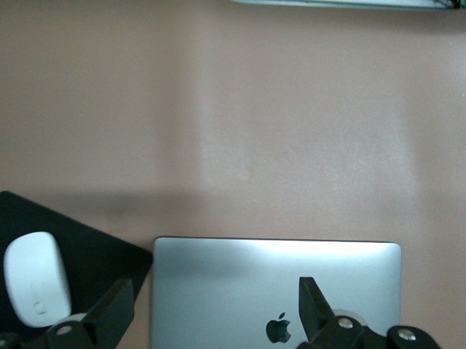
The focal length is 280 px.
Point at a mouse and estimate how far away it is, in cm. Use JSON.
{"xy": [36, 281], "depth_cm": 32.1}
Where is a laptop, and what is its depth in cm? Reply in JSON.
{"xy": [219, 290], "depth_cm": 34.2}
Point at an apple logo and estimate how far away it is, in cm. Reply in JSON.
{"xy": [275, 329], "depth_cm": 34.3}
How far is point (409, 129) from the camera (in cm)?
35.9
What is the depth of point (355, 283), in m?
0.347
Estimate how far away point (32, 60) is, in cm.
34.8
